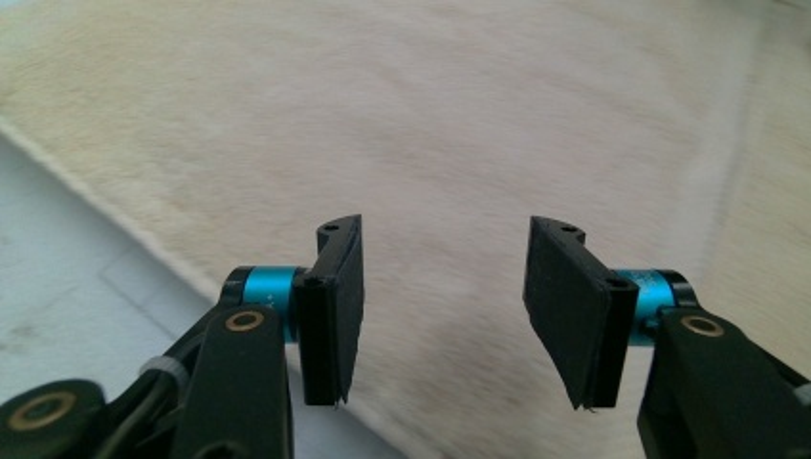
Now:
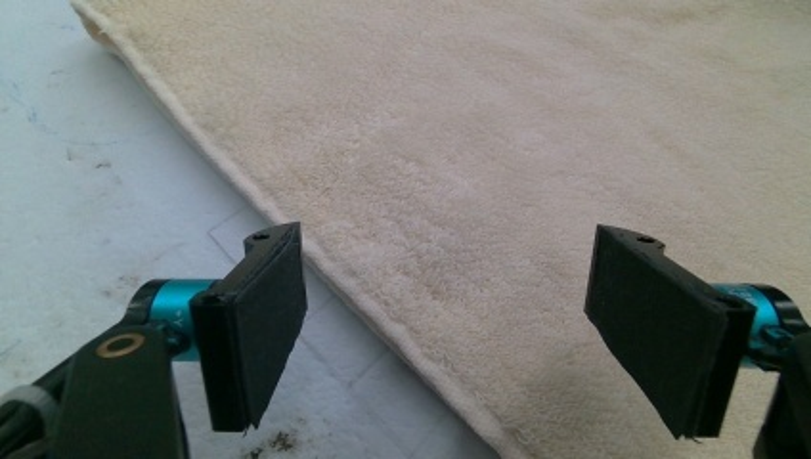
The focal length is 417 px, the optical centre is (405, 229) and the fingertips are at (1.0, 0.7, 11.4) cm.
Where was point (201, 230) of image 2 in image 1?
[91, 273]
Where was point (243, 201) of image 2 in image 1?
[131, 240]
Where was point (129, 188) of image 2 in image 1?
[17, 246]
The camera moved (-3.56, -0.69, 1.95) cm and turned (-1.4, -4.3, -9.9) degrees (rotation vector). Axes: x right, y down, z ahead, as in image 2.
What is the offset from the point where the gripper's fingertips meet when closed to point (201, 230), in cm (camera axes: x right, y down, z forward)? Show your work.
Match in image 1: (91, 273)
Lens distortion: small
With the camera's turn undone = (91, 273) rotated by (1.4, 4.3, 9.9) degrees = (136, 212)
Disparity in x = 136 − 201 = -65 px
Pixels from centre = 136 − 405 = -269 px
Depth = (focal length × move right − pixels from centre × move ahead) / disparity = (417 × (-3.56) − (-269) × 1.95) / (-65) = (-1484.52 − (-524.55)) / (-65) = -959.97 / (-65) = 14.8 cm
Right of the camera = (x − centre x) × depth / focal length = (201 − 405) × 14.8 / 417 = -7.2 cm
Down from the camera = (y − centre y) × depth / focal length = (230 − 229) × 14.8 / 417 = 0.0 cm
From the fingertips = (right, down, depth) − fingertips = (-7.2, 0.0, 14.8) − (1.0, 0.7, 11.4) = (-8.2, -0.7, 3.4) cm
Between the fingers? no
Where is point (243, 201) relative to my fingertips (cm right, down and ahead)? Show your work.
Match in image 1: (131, 240)
Lens distortion: small
With the camera's turn undone = (131, 240) rotated by (1.4, 4.3, 9.9) degrees = (176, 187)
Disparity in x = 176 − 243 = -67 px
Pixels from centre = 176 − 405 = -229 px
Depth = (focal length × move right − pixels from centre × move ahead) / disparity = (417 × (-3.56) − (-229) × 1.95) / (-67) = (-1484.52 − (-446.55)) / (-67) = -1037.97 / (-67) = 15.5 cm
Right of the camera = (x − centre x) × depth / focal length = (243 − 405) × 15.5 / 417 = -6.0 cm
Down from the camera = (y − centre y) × depth / focal length = (201 − 229) × 15.5 / 417 = -1.0 cm
From the fingertips = (right, down, depth) − fingertips = (-6.0, -1.0, 15.5) − (1.0, 0.7, 11.4) = (-7.0, -1.7, 4.1) cm
Between the fingers? no
